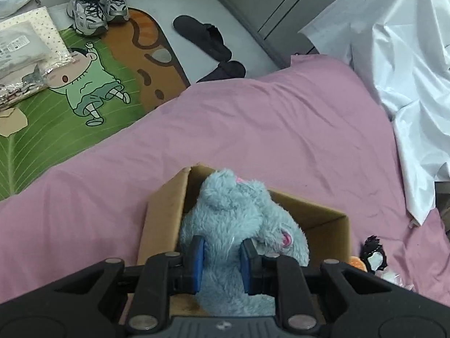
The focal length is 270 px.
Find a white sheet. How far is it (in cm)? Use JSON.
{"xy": [419, 80], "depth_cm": 58.9}
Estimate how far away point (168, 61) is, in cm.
92.0
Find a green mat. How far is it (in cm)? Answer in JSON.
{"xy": [44, 117], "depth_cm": 63.9}
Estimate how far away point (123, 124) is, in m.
0.758
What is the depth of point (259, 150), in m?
0.328
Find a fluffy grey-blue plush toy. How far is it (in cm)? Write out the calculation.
Location: (237, 215)
Edge pixels: (199, 304), (271, 199)
Apparent size = sqrt((271 - 199)**2 + (304 - 199)**2) = 127 px
Actual size ~ 7.7 cm
Depth = focal length * actual size / apparent size = 270 * 7.7 / 127 = 16.4 cm
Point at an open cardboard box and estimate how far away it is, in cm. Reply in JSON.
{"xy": [162, 212], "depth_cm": 18.0}
